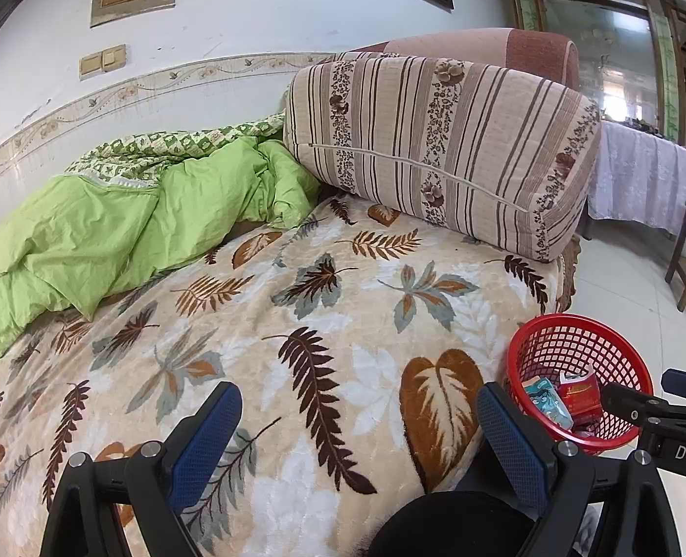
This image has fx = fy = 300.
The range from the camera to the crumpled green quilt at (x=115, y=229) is 22 inches.
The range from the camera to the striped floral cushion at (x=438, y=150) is 21 inches.
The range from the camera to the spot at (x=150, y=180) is 25 inches.
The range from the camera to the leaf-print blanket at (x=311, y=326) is 16 inches.
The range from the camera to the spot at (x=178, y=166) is 29 inches.
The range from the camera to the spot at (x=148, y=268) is 24 inches.
